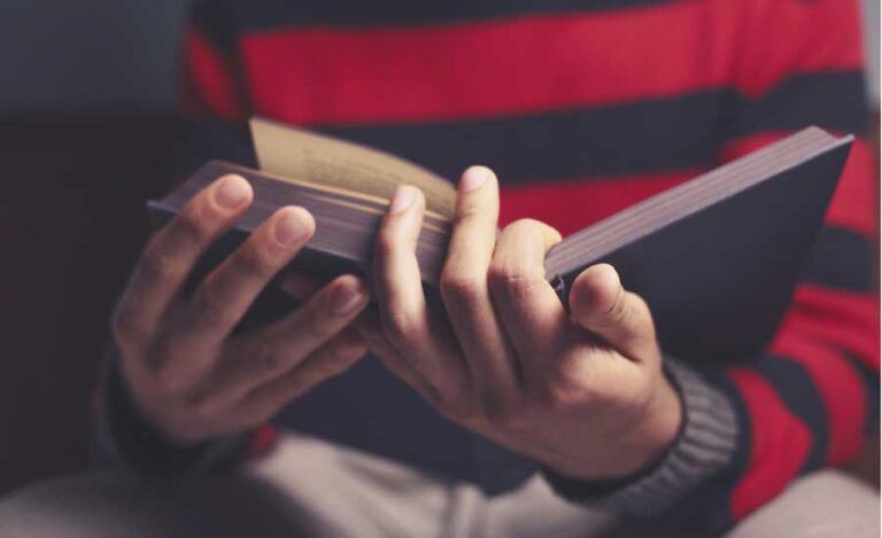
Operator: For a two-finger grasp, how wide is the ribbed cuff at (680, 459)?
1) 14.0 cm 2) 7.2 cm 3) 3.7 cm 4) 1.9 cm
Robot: 2)
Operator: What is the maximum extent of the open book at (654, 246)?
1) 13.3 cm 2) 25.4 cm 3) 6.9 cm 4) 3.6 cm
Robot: 2)
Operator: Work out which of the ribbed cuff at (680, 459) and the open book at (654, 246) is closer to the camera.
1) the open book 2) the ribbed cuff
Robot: 1)
